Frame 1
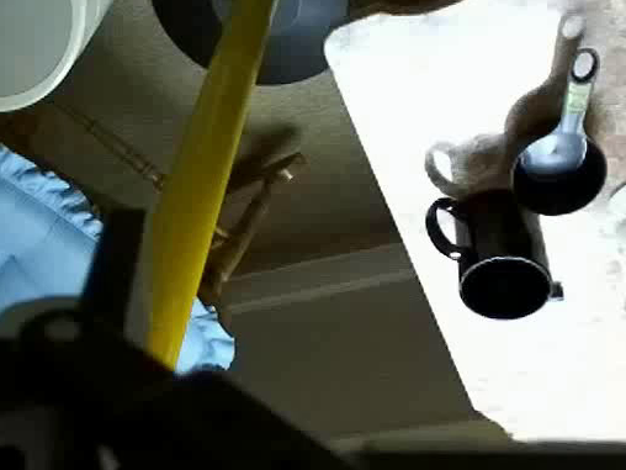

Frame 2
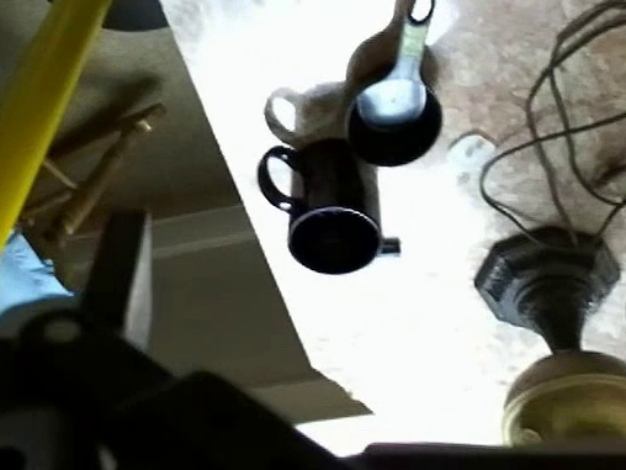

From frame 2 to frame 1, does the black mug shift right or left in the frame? right
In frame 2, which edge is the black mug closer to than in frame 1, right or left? left
